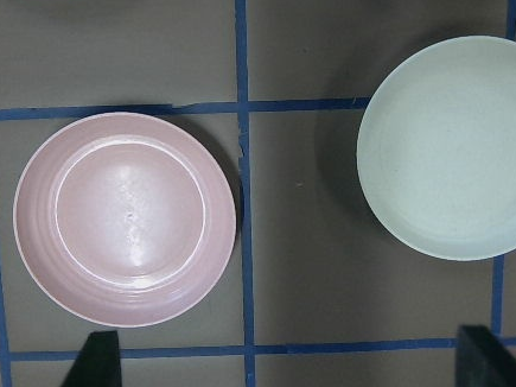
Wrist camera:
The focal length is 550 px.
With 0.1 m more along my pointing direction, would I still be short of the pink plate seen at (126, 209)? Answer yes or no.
yes

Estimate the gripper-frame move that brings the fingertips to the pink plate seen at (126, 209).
left: 0.121 m, down: 0.042 m, forward: 0.354 m

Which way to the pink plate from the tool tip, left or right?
left

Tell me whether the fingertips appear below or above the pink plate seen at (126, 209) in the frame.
below

